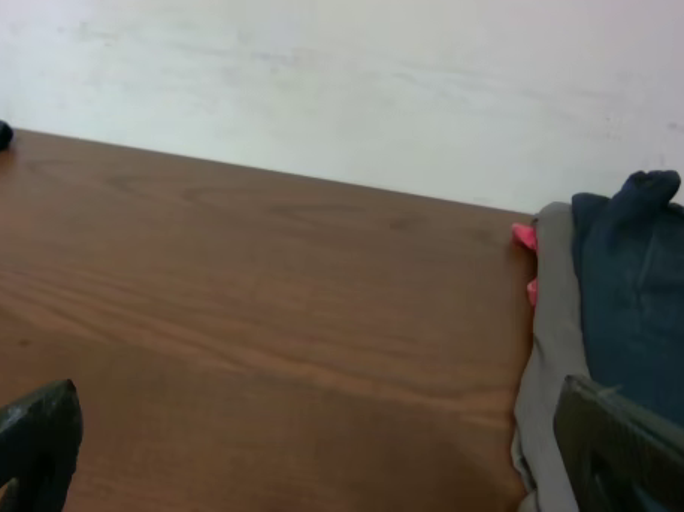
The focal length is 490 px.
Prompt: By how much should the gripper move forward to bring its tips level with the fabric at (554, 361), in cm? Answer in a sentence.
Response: Only counting the approach direction, the fabric at (554, 361) is forward of the fingertip plane by 19.0 centimeters.

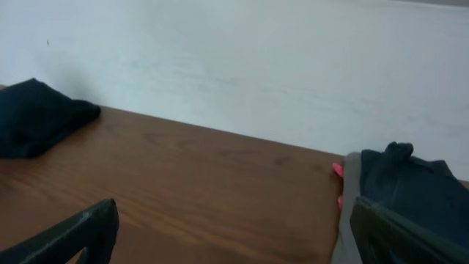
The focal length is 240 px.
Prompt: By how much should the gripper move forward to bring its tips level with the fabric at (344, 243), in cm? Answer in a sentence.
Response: Only counting the approach direction, the fabric at (344, 243) is forward of the fingertip plane by 17.7 centimeters.

